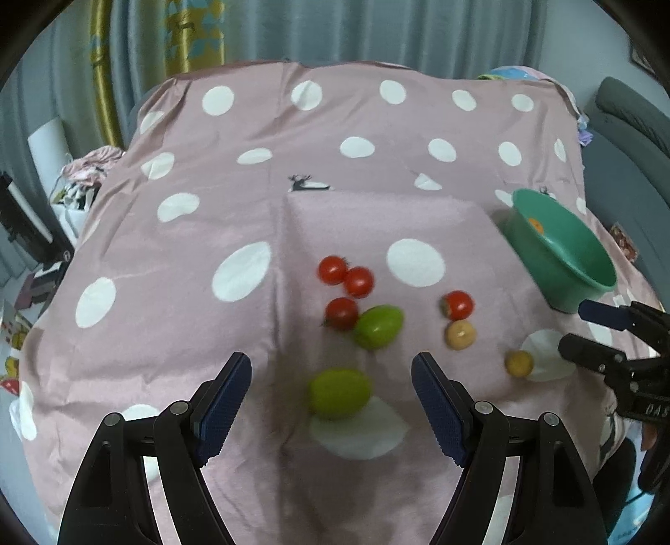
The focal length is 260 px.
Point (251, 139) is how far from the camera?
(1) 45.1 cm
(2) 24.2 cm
(1) 45.1 cm
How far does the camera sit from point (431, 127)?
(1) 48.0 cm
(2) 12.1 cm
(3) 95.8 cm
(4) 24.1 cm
(1) 48.0 cm
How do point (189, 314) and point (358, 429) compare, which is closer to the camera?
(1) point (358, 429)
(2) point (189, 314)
(1) point (358, 429)
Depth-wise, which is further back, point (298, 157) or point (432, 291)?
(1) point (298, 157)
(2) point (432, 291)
(1) point (298, 157)
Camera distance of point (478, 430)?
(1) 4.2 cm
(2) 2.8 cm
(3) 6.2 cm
(3) 6.2 cm
